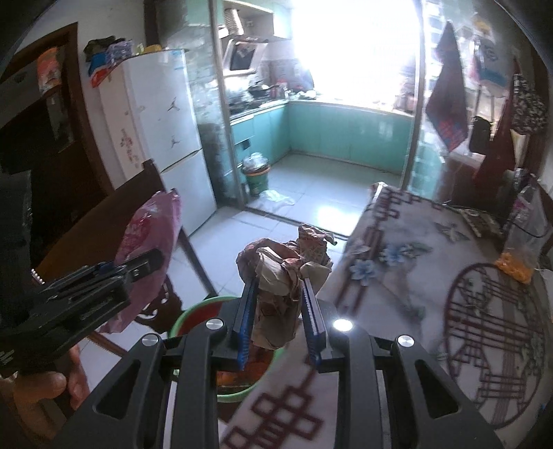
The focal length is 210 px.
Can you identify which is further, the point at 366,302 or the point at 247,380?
the point at 247,380

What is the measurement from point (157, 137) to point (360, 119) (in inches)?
82.64

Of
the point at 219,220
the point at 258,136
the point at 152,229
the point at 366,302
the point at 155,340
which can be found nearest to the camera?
the point at 155,340

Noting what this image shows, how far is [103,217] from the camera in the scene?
1.133ft

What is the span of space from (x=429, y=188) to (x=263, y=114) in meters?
1.773

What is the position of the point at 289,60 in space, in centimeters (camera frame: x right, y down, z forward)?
(18.0, -252.1, 235.9)

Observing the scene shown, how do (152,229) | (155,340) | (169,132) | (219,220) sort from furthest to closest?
(219,220), (169,132), (152,229), (155,340)

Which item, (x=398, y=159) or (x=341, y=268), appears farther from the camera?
(x=398, y=159)

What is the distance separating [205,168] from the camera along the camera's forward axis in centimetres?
159.8

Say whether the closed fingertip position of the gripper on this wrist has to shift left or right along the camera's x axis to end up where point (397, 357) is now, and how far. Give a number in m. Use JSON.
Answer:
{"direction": "right", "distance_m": 0.040}

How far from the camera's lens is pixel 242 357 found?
0.215 ft

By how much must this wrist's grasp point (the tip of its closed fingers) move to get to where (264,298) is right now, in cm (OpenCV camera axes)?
(-0.9, 0.3, -0.6)

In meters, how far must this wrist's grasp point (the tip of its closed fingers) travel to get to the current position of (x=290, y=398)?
0.226

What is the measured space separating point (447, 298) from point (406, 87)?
2771mm

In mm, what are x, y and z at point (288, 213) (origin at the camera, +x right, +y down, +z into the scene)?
(89, -165, 1793)

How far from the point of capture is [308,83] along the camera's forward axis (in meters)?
2.467

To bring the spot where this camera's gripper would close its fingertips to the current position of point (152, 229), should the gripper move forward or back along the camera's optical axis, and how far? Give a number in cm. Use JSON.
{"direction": "forward", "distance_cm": 4.3}

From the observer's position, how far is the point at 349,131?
2231mm

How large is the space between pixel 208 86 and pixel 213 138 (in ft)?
1.471

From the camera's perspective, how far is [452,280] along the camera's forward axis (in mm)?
342

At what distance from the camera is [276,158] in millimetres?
2585

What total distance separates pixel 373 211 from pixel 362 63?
104.57 inches

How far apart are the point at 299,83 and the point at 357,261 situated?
3.079 meters

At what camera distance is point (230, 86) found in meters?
2.080

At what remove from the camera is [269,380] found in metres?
0.266

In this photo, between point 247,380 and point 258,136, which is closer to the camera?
point 247,380

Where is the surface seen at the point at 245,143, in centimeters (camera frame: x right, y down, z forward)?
(-31.5, -86.8, 193.1)
